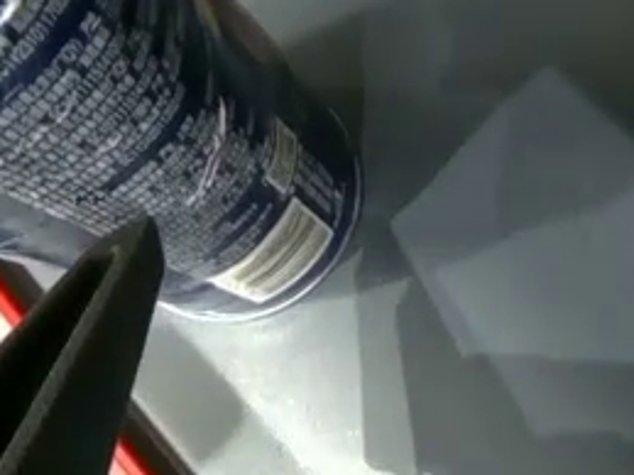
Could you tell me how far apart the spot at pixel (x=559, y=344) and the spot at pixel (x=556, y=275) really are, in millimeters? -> 17mm
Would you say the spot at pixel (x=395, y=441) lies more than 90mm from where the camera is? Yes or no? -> Yes
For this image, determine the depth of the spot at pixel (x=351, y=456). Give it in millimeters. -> 201mm
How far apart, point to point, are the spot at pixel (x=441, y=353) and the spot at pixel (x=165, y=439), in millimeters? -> 77mm
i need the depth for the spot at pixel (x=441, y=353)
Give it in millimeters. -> 200mm
